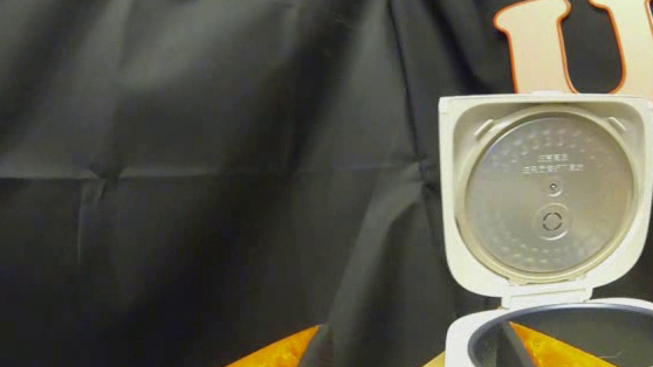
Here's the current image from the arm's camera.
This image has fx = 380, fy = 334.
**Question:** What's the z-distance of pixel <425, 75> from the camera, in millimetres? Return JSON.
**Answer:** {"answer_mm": 879}

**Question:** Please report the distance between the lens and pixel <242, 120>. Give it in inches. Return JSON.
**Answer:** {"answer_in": 26.3}

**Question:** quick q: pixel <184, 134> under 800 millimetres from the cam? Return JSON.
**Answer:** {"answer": true}

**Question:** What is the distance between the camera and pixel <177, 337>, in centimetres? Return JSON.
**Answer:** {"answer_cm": 57.0}

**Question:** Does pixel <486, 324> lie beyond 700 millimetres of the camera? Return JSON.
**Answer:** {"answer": false}

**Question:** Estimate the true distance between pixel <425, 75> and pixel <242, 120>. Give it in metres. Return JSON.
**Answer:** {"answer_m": 0.486}

